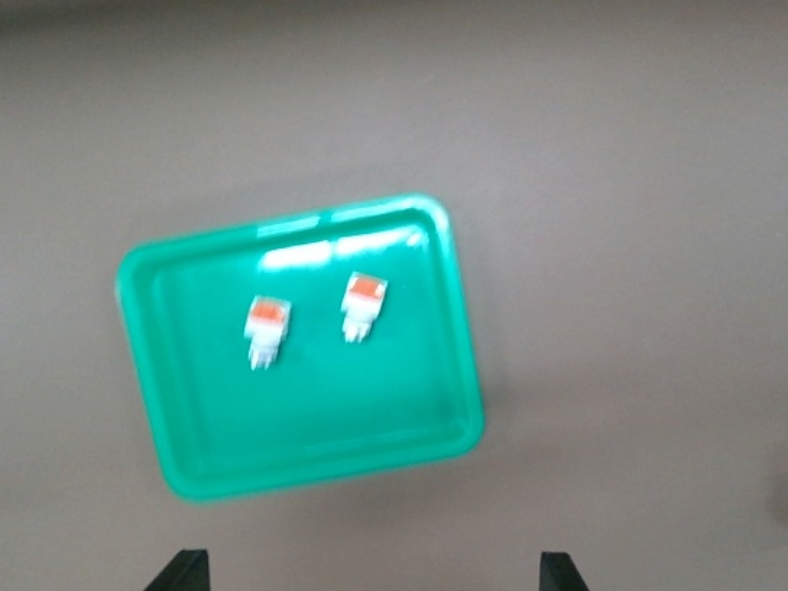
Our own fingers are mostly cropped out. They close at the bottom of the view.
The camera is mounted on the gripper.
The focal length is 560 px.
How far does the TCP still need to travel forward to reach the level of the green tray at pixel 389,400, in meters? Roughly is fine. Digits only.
0.42

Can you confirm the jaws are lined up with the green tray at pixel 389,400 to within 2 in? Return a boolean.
True

